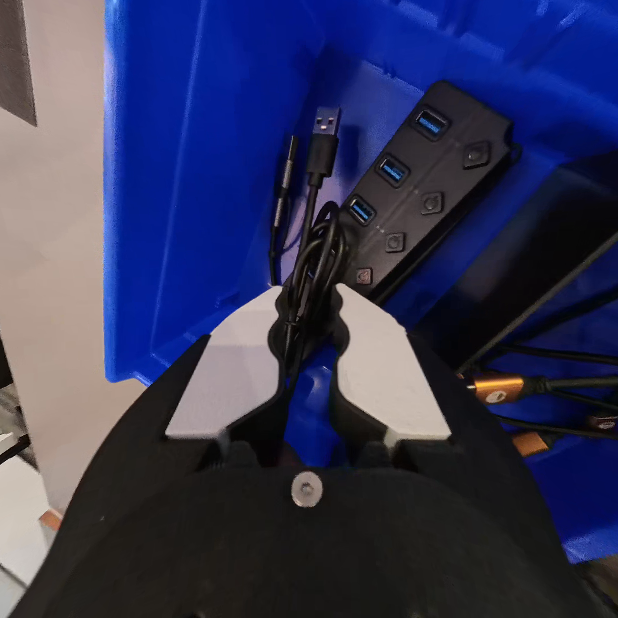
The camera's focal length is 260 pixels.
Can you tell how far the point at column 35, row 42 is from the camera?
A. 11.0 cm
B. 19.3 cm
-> B
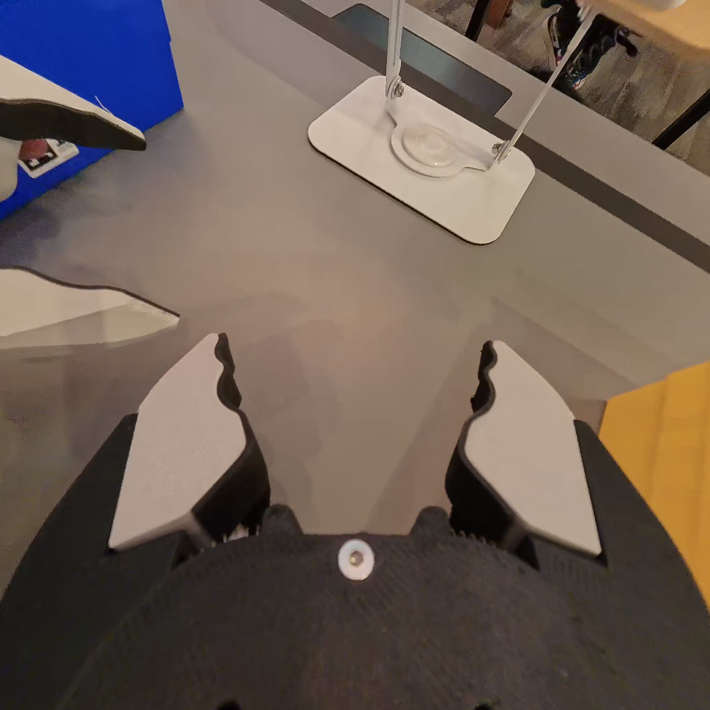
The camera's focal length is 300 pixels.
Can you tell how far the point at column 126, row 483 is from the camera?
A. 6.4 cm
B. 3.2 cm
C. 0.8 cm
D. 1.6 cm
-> A
